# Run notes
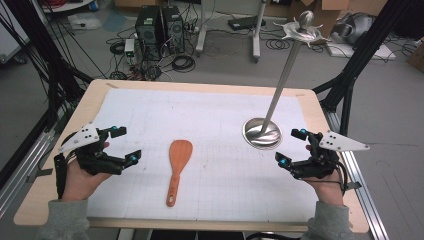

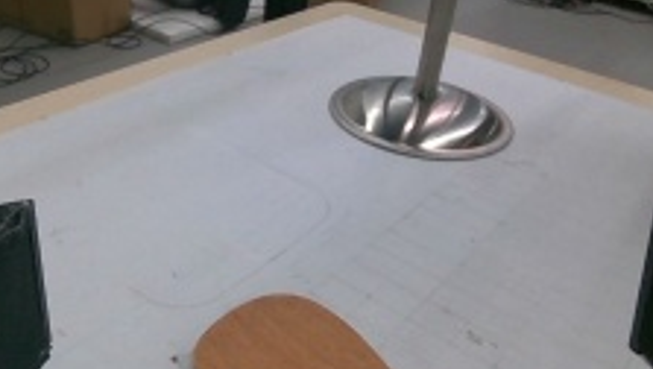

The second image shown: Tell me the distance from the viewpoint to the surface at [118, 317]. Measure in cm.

30.2 centimeters

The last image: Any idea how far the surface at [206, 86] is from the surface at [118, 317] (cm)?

28.1 centimeters

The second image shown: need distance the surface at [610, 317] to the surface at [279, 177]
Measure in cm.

21.3 centimeters

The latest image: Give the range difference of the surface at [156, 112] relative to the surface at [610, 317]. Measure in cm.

14.1 centimeters

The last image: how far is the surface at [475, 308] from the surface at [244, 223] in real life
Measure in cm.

13.9 centimeters

